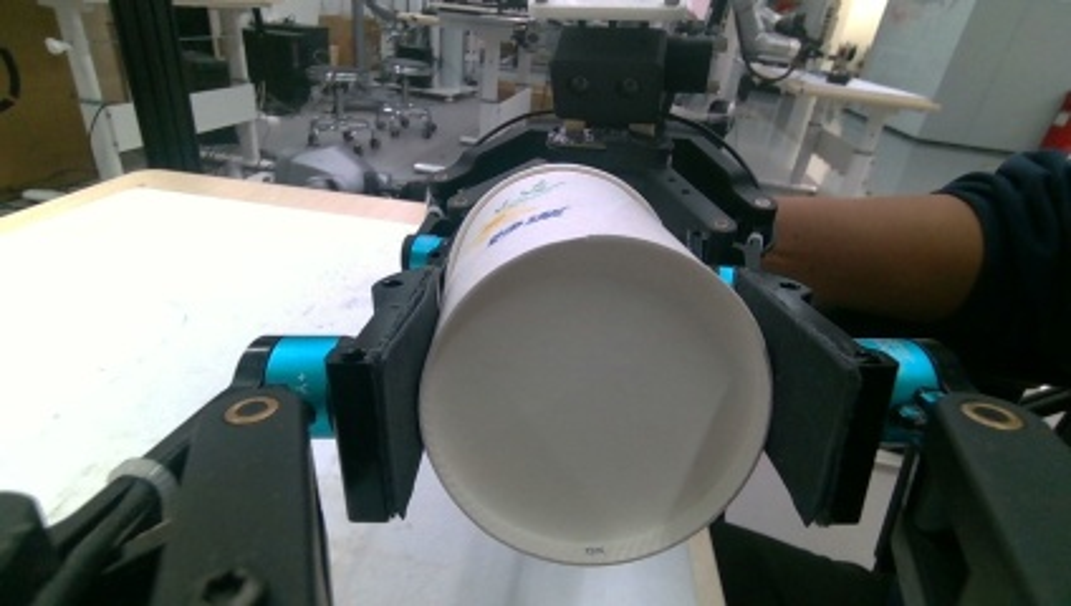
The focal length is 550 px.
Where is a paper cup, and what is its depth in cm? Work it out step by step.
Location: (597, 385)
Edges: (453, 499), (698, 261)
Span in pixels = √((698 − 453)² + (499 − 261)²) = 342 px
Real span ≈ 5.2 cm
Depth = focal length × real span ÷ span in pixels = 550 × 5.2 ÷ 342 = 8.4 cm
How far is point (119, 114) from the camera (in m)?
1.83
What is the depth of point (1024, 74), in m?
3.73
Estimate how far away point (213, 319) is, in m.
0.35
